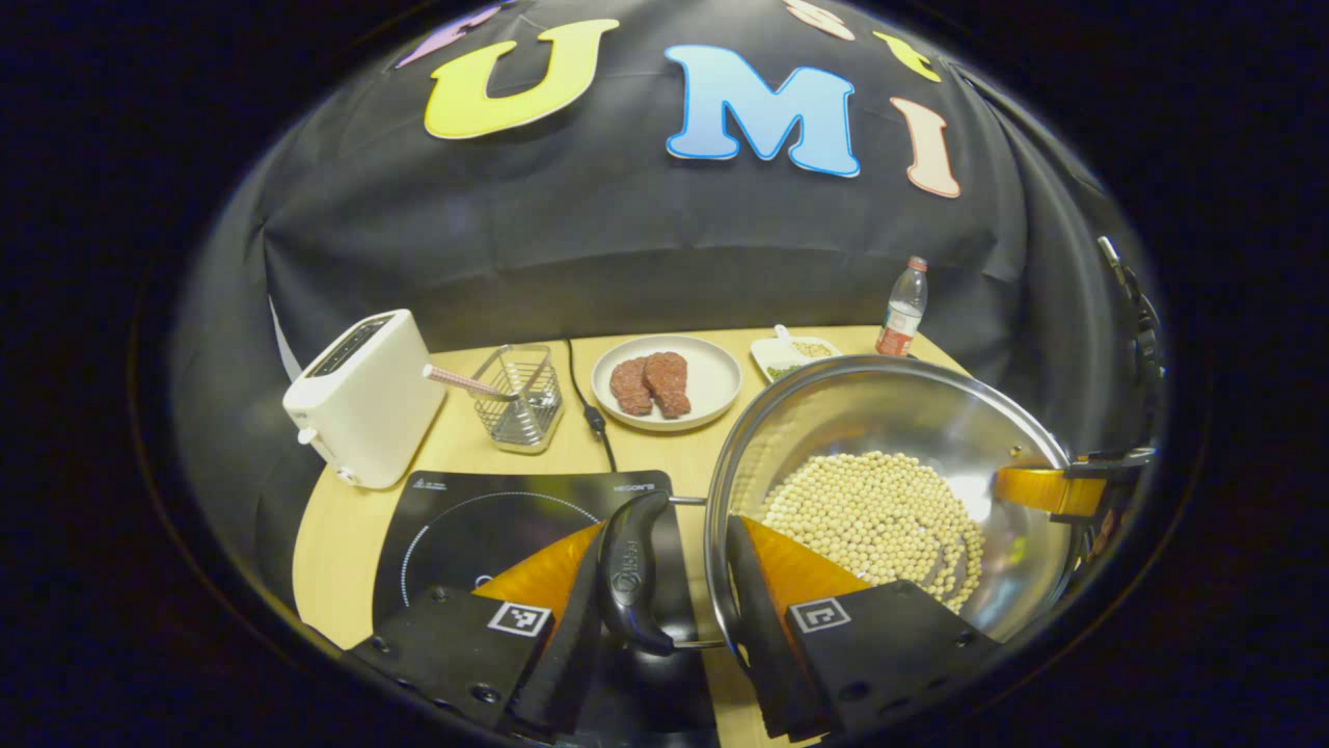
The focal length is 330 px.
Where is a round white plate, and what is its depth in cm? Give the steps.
Pixel: (706, 369)
Edge pixels: (591, 383), (740, 383)
Apparent size = 740 - 591 = 149 px
Actual size ≈ 22.3 cm
Depth = focal length × actual size / apparent size = 330 × 22.3 / 149 = 49.4 cm
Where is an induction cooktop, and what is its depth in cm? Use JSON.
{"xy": [488, 519], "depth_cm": 25.0}
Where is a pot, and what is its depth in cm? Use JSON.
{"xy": [883, 488], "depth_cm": 18.6}
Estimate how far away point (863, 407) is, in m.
0.208
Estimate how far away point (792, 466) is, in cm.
20.3
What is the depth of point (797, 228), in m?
0.521
